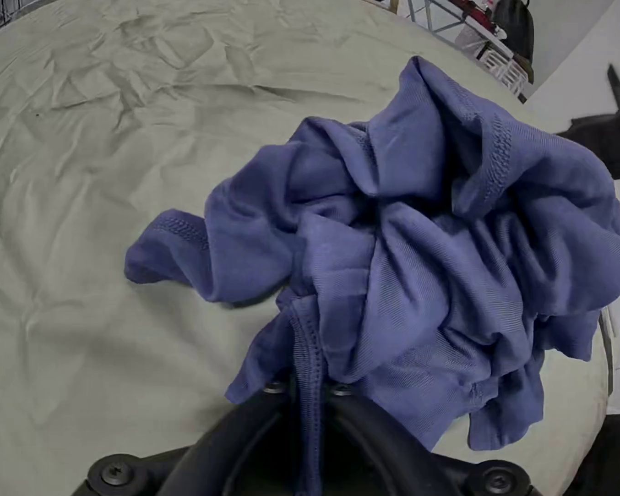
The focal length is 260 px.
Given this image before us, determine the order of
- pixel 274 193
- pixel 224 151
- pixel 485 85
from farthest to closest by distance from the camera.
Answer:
1. pixel 485 85
2. pixel 224 151
3. pixel 274 193

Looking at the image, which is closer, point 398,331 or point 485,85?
point 398,331

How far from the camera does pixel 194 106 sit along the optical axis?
0.471ft

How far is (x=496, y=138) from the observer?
74 mm

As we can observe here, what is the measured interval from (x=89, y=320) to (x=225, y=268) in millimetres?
65

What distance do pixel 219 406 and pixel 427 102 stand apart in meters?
0.145

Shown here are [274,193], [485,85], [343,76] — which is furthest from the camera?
[485,85]

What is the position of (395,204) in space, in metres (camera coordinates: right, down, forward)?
(0.034, -0.017, 0.099)

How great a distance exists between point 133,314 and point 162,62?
199 mm

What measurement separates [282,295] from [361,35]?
42.8 cm

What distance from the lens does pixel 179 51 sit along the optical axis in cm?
17.0

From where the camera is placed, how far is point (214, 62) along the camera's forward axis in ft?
0.567

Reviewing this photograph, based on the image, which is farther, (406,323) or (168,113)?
(168,113)

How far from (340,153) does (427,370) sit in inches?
3.71

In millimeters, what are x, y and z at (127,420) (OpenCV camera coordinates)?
(-70, 65, 68)

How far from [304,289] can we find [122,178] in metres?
0.108

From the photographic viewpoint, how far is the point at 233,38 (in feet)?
0.663

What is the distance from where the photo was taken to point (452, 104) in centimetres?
8.3

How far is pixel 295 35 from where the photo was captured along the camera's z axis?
0.793 feet

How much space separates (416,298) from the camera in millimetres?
85

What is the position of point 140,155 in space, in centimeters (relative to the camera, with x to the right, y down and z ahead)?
(-9.2, -5.1, 11.7)

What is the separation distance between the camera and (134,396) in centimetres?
7.4

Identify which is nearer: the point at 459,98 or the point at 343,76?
the point at 459,98
